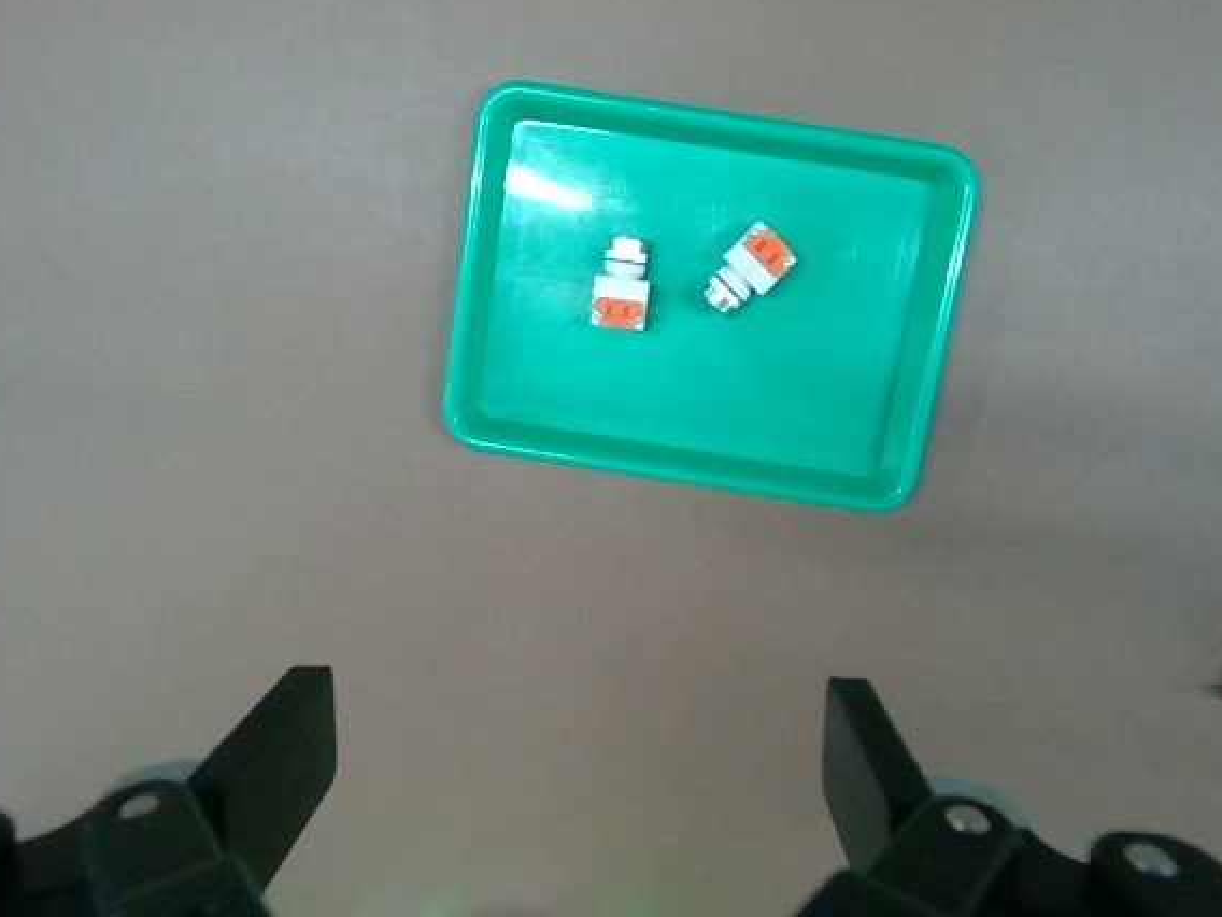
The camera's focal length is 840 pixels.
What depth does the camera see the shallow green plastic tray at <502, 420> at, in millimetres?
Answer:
613 millimetres
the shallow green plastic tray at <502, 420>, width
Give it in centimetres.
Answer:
34.0 centimetres
